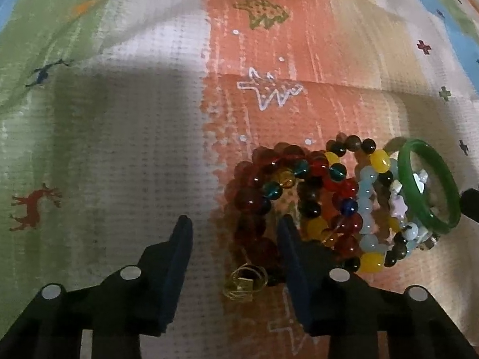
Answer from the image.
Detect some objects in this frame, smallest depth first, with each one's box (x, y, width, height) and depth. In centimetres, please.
1. beaded bracelet: [224, 134, 212, 166], 13.4 cm
2. green jade bangle: [398, 140, 63, 94], 13.5 cm

